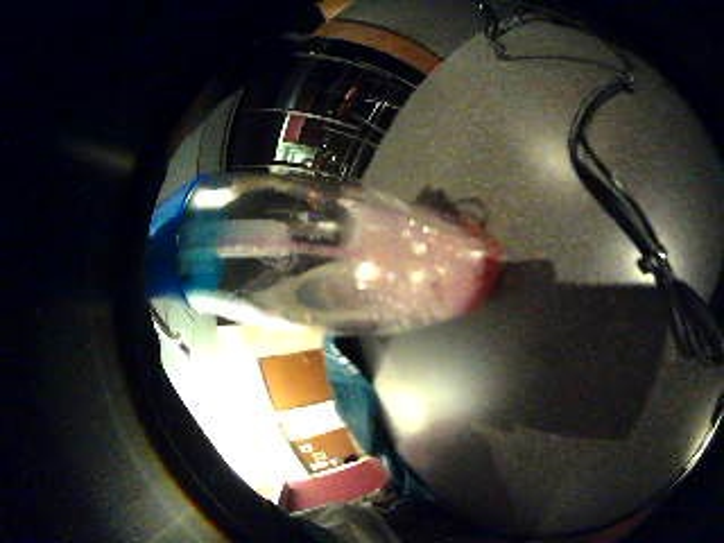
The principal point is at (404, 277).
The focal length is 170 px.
how far is the spot at pixel [435, 392] from the spot at pixel [440, 200] in real life

7.3 inches.

Pick the farther one: the spot at pixel [532, 161] or the spot at pixel [435, 392].

The spot at pixel [435, 392].

What's nearer the camera in this picture, the spot at pixel [503, 259] or the spot at pixel [440, 200]?

The spot at pixel [503, 259].

